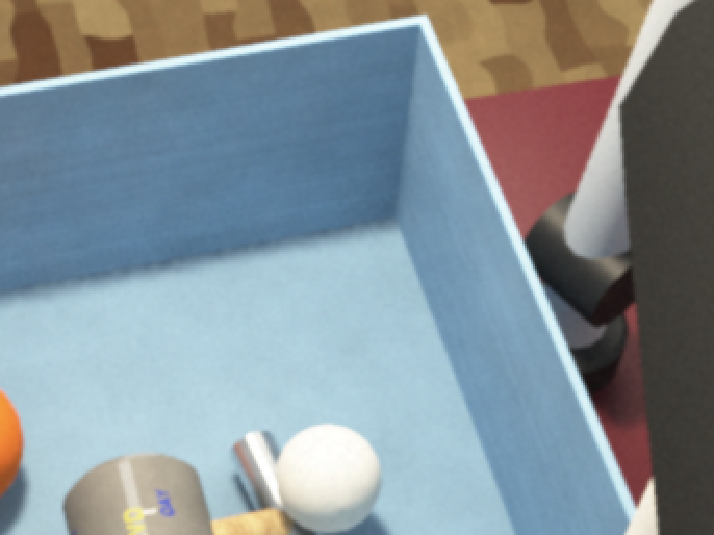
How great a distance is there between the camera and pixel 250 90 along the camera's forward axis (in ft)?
3.17

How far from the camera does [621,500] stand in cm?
78.8

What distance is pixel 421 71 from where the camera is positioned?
978mm

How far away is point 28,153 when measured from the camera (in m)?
0.95

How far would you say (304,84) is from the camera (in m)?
0.97

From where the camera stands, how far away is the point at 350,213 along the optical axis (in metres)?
1.08

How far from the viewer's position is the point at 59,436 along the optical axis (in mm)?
982

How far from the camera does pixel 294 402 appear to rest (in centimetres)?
100.7
